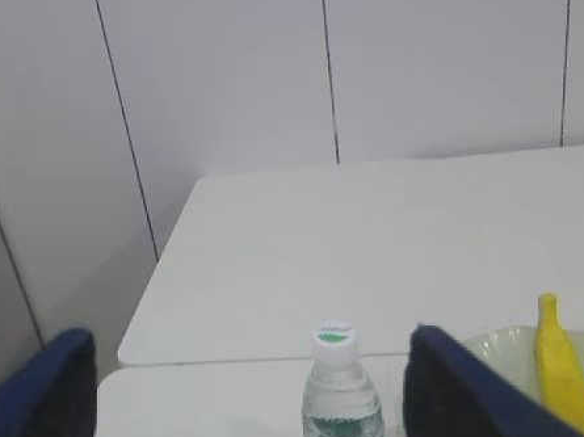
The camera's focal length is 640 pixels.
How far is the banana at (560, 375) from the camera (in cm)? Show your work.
Physical span ≈ 4.0 cm
Edges: (540, 383), (582, 368)
Span in pixels = √((582 - 540)² + (383 - 368)²) = 45 px
Depth = focal length × physical span / span in pixels = 640 × 4.0 / 45 = 56.9 cm
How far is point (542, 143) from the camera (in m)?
1.173
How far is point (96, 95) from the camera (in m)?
1.228
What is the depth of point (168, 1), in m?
1.134
